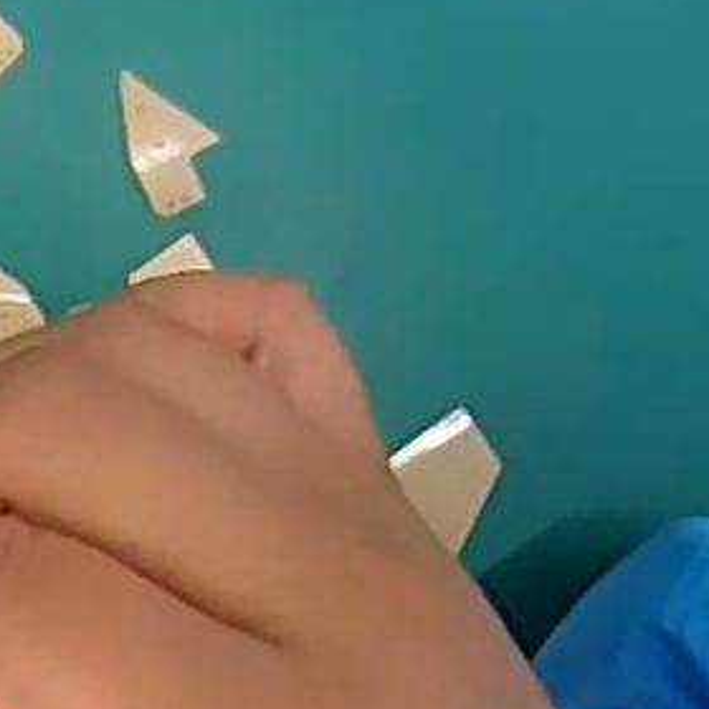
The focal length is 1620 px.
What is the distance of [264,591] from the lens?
0.19 metres

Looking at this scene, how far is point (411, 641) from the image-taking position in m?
0.20

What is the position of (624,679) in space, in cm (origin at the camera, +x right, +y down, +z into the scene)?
(4.2, 5.2, 26.7)

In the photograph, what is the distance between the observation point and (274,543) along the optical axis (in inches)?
7.58

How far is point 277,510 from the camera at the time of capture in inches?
7.77

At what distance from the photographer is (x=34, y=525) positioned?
7.41 inches

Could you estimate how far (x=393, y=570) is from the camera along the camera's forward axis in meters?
0.20

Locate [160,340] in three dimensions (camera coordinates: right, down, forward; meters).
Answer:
(-0.025, -0.002, 0.210)

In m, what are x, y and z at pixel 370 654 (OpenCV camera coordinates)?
(0.002, 0.034, 0.189)

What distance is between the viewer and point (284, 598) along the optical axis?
189 mm

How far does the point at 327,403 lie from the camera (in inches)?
9.10

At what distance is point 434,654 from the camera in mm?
198
